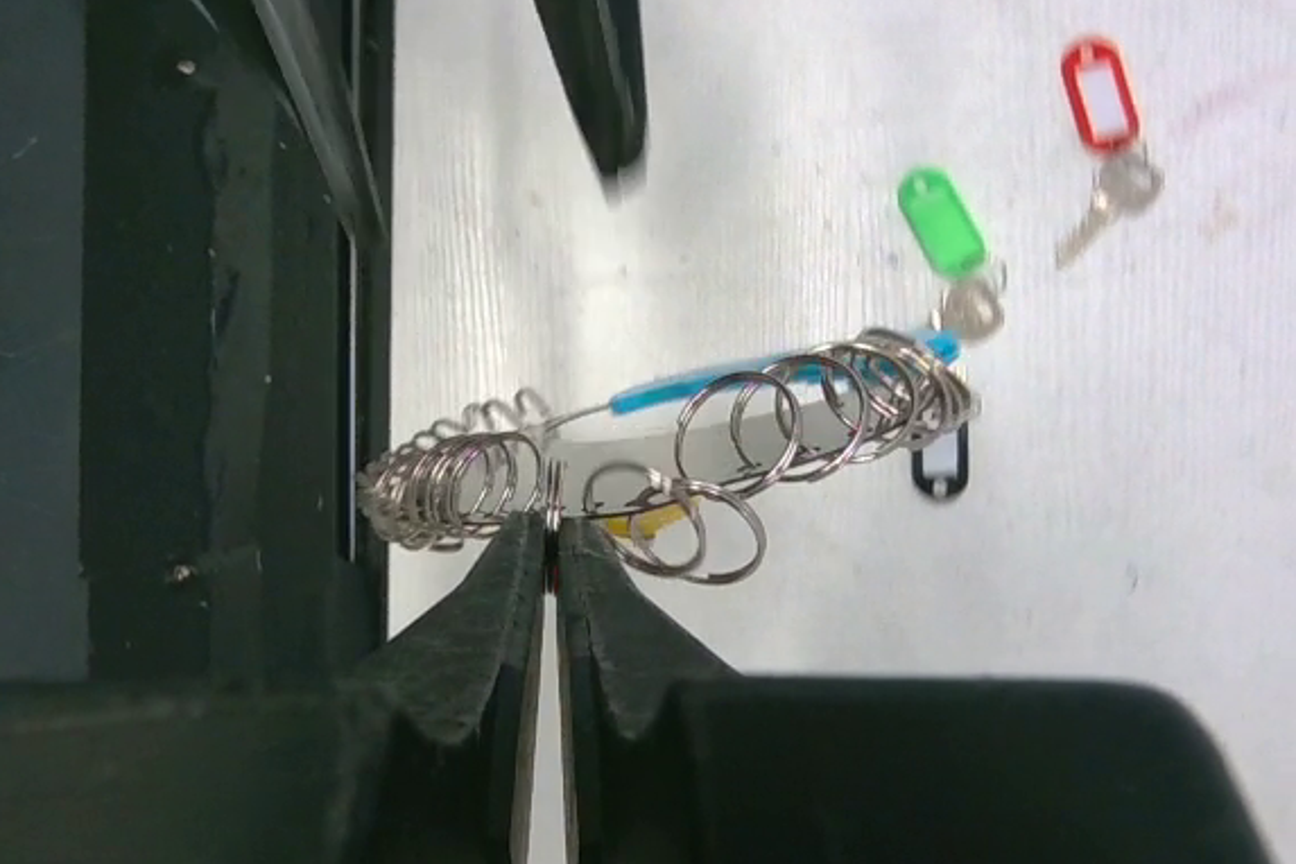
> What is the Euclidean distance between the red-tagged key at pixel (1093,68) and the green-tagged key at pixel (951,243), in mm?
92 mm.
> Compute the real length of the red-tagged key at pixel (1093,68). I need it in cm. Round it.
5 cm.
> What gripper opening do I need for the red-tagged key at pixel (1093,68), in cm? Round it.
2 cm.
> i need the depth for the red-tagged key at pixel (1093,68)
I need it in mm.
364 mm.
